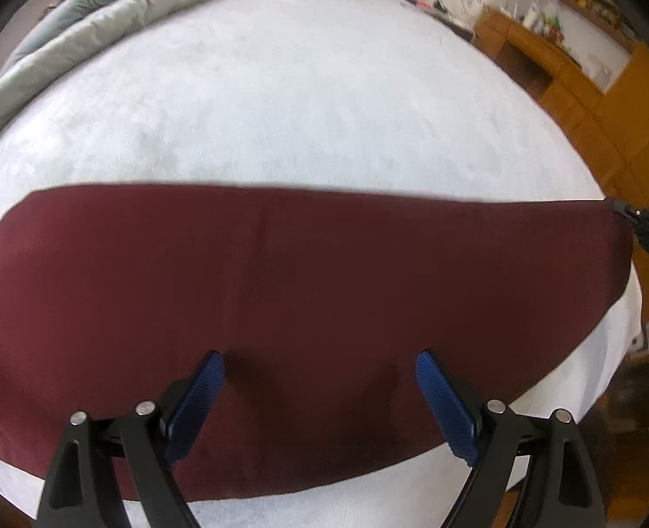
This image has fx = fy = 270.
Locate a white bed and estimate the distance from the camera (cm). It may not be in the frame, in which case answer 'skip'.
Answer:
<302, 111>, 23.2 cm
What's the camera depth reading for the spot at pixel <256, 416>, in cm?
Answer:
Roughly 11.9 cm from the viewpoint.
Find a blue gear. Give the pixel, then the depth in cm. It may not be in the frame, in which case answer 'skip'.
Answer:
skip
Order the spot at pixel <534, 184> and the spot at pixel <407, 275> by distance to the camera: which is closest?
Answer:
The nearer one is the spot at pixel <407, 275>.
